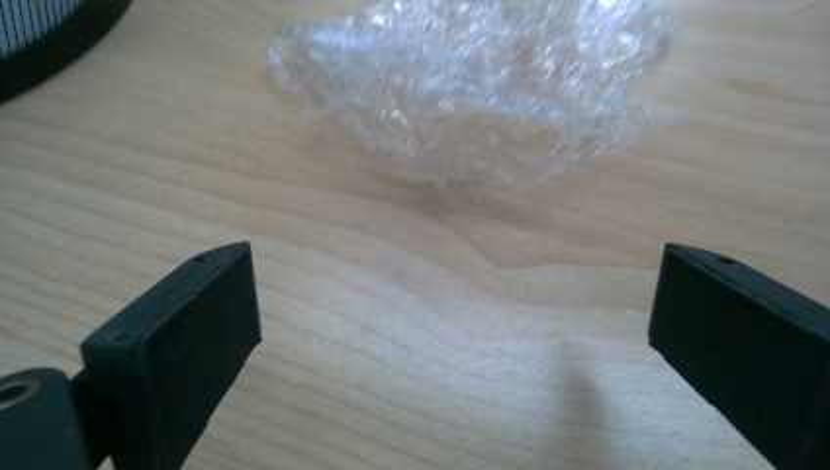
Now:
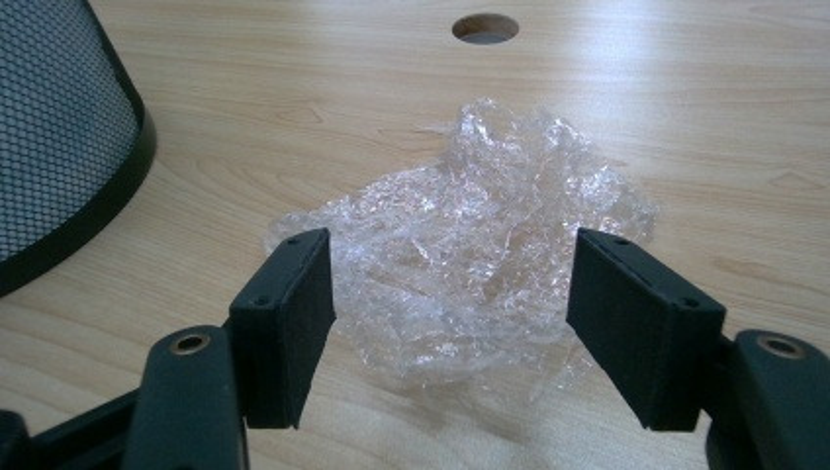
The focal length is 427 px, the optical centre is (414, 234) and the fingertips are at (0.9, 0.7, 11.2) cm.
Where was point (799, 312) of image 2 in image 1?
[807, 123]
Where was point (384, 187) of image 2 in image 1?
[394, 7]
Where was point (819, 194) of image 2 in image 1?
out of view
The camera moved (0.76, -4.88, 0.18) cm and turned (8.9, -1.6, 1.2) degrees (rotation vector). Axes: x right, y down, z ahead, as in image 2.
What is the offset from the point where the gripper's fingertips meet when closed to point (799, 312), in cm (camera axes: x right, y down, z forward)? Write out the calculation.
Same point in image 1: (807, 123)
Lens distortion: small
Without the rotation = (807, 123) rotated by (-8.9, 1.6, -1.2) degrees = (816, 181)
Disparity in y = 181 − 312 = -131 px
Pixels from centre = 181 − 234 = -53 px
Depth = (focal length × move down − pixels from centre × move ahead) ÷ disparity = (427 × (-4.88) − (-53) × 0.18) ÷ (-131) = (-2083.76 − (-9.54)) ÷ (-131) = -2074.22 ÷ (-131) = 15.8 cm
Right of the camera ≈ 14.4 cm
Down from the camera ≈ 2.9 cm
Offset = (right, down, depth) − fingertips = (14.4, 2.9, 15.8) − (0.9, 0.7, 11.2) = (13.5, 2.2, 4.6) cm
Between the fingers? no
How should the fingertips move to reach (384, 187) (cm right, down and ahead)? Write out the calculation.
Same point in image 1: (394, 7)
Lens distortion: small
Without the rotation = (394, 7) rotated by (-8.9, 1.6, -1.2) degrees = (403, 87)
Disparity in y = 87 − 187 = -100 px
Pixels from centre = 87 − 234 = -147 px
Depth = (focal length × move down − pixels from centre × move ahead) ÷ disparity = (427 × (-4.88) − (-147) × 0.18) ÷ (-100) = (-2083.76 − (-26.46)) ÷ (-100) = -2057.3 ÷ (-100) = 20.6 cm
Right of the camera = (x − centre x) × depth ÷ focal length = (384 − 414) × 20.6 ÷ 427 = -1.4 cm
Down from the camera = (y − centre y) × depth ÷ focal length = (187 − 234) × 20.6 ÷ 427 = -2.3 cm
Offset = (right, down, depth) − fingertips = (-1.4, -2.3, 20.6) − (0.9, 0.7, 11.2) = (-2.3, -3.0, 9.4) cm
Between the fingers? no
